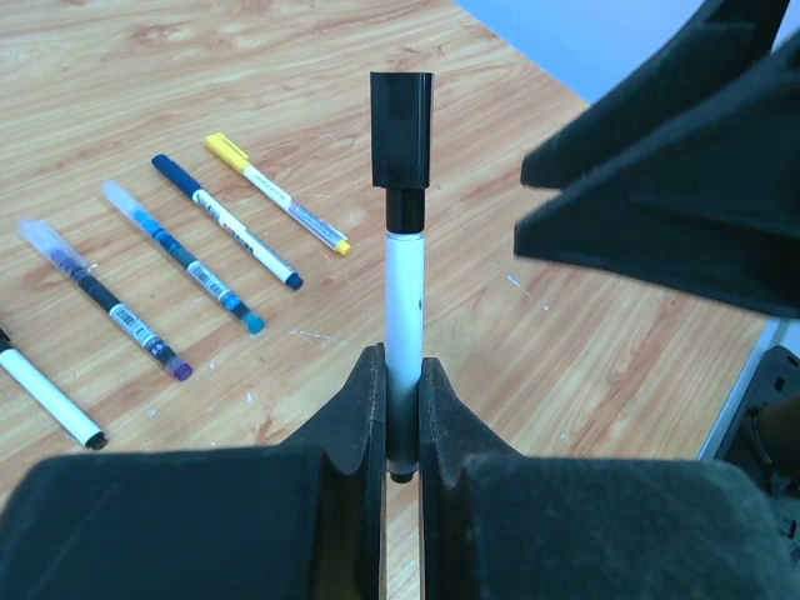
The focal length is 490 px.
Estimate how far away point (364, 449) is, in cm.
7.8
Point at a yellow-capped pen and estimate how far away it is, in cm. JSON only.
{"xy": [231, 155], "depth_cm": 36.0}
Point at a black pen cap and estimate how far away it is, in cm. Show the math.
Pixel: (401, 96)
Endpoints: (401, 73), (401, 189)
Span in the image = 189 - 73 = 116 px
Real span ≈ 2.2 cm
Distance from the camera = focal length · real span / span in the image = 490 · 2.2 / 116 = 9.3 cm
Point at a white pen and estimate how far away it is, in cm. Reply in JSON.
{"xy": [168, 168], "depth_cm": 33.8}
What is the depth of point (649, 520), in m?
0.032
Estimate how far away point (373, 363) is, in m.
0.128
